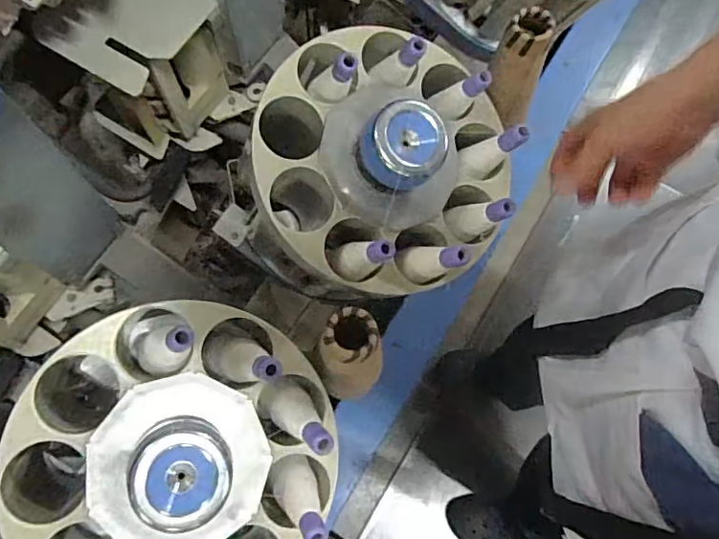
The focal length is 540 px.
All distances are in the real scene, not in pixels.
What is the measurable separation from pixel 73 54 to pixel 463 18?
1.610ft

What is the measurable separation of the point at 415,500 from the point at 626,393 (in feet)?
2.85

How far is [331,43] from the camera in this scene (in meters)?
0.50

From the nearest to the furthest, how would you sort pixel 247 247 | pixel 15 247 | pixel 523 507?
1. pixel 15 247
2. pixel 247 247
3. pixel 523 507

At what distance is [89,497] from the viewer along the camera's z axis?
0.39 metres

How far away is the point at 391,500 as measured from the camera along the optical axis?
3.860 ft

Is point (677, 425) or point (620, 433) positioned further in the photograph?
point (620, 433)

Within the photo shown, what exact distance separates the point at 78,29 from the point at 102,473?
43.9 centimetres

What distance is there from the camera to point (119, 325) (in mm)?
411

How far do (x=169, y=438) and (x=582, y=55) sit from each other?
1162 mm

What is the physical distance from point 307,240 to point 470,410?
850 mm

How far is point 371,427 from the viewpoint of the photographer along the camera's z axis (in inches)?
37.97

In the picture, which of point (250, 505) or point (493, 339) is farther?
point (493, 339)

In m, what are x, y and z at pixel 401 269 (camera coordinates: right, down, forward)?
(0.039, 0.000, 0.508)

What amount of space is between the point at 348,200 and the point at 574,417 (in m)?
0.29

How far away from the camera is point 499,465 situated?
1.17m

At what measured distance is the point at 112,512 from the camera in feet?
1.29

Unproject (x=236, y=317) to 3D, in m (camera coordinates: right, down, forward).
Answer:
(-0.102, 0.040, 0.440)

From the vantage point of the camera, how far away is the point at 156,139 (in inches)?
26.31

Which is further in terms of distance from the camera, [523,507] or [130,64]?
[523,507]

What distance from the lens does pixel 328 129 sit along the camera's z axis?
1.606 feet

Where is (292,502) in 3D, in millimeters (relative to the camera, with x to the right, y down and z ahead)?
(-58, 198, 455)

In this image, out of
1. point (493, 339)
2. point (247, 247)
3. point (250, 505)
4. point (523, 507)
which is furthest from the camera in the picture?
point (493, 339)
